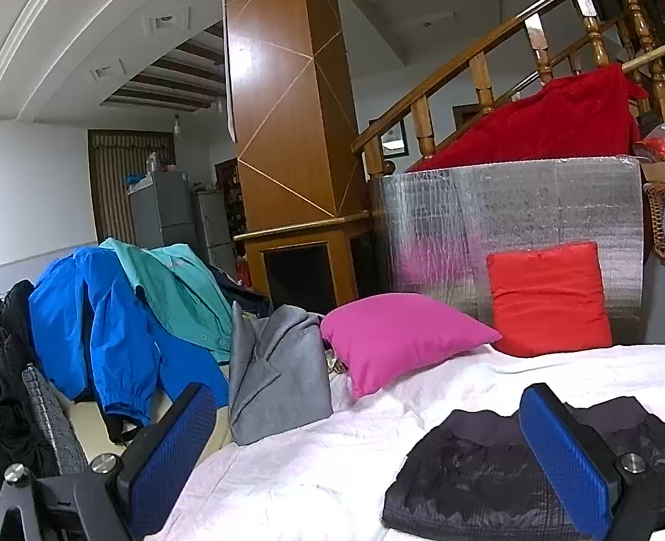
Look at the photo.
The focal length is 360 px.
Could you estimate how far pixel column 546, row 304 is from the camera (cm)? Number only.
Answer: 102.3
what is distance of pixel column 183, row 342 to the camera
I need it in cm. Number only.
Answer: 84.1
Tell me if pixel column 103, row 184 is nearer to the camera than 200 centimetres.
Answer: no
